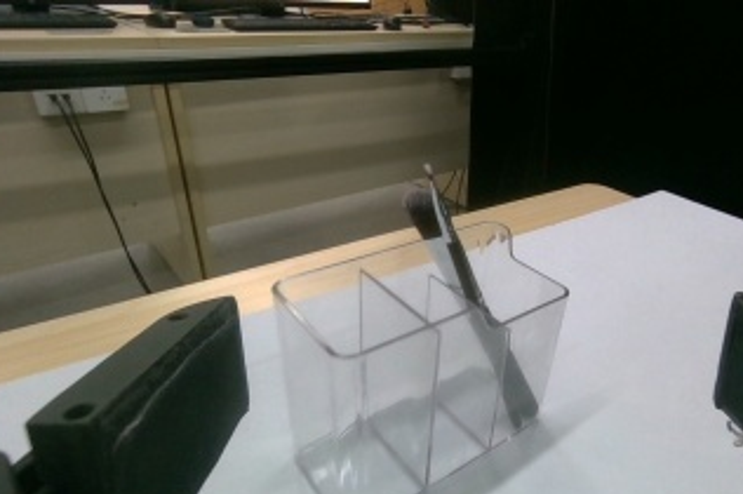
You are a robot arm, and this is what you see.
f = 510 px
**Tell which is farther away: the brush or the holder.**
brush

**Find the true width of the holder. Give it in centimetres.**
13.0

